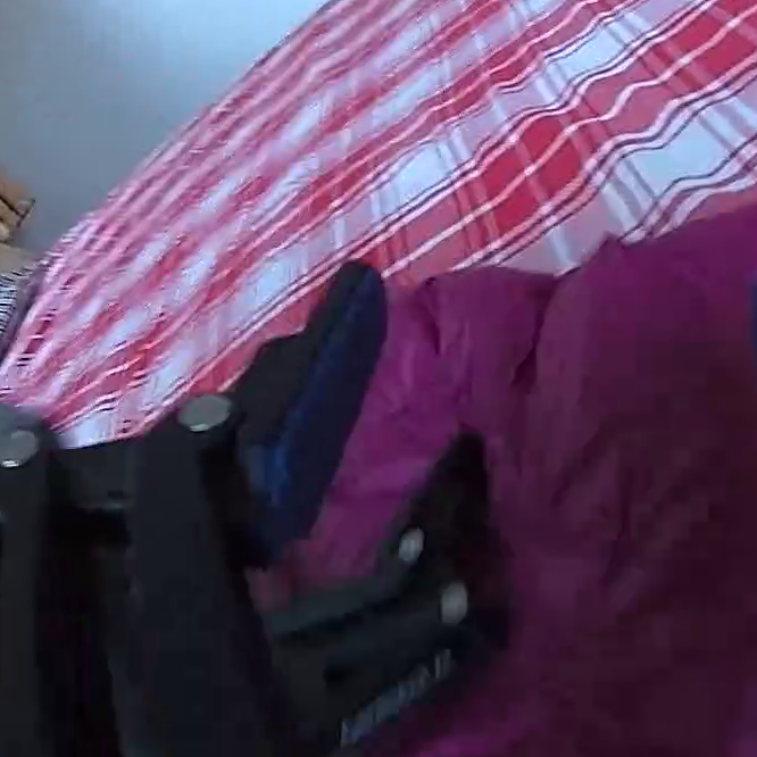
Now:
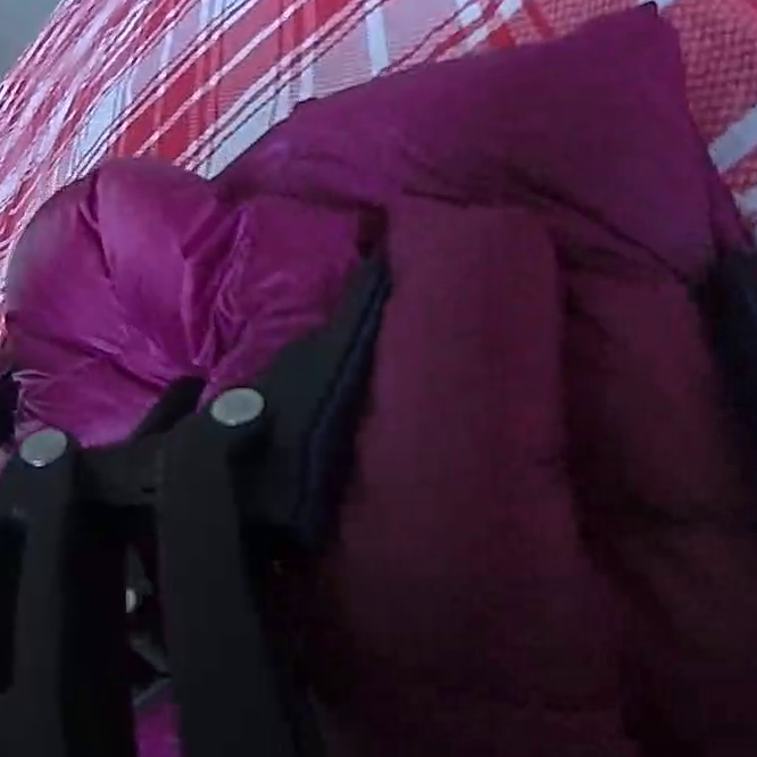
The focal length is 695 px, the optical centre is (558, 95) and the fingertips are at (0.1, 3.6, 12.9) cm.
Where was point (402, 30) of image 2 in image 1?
[580, 243]
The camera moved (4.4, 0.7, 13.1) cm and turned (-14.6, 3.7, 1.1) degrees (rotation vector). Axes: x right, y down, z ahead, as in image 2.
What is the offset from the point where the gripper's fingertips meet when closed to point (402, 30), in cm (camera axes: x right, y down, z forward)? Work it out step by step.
In image 1: (580, 243)
Lens distortion: small
With the camera's turn undone = (580, 243) rotated by (14.6, -3.7, -1.1) degrees = (536, 64)
Parallax in x = 536 - 402 = 134 px
Pixels from centre = 536 - 558 = -22 px
Depth = (focal length * move right - pixels from centre * move ahead) / parallax = (695 * 4.4 - (-22) * 13.1) / 134 = (3058 - (-288.2)) / 134 = 3346.2 / 134 = 25.0 cm
Right of the camera = (x - centre x) * depth / focal length = (402 - 558) * 25.0 / 695 = -5.6 cm
Down from the camera = (y - centre y) * depth / focal length = (30 - 95) * 25.0 / 695 = -2.3 cm
From the fingertips = (right, down, depth) - fingertips = (-5.6, -2.3, 25.0) - (0.1, 3.6, 12.9) = (-5.7, -5.9, 12.1) cm
If I closed now, would that point be between the fingertips? no
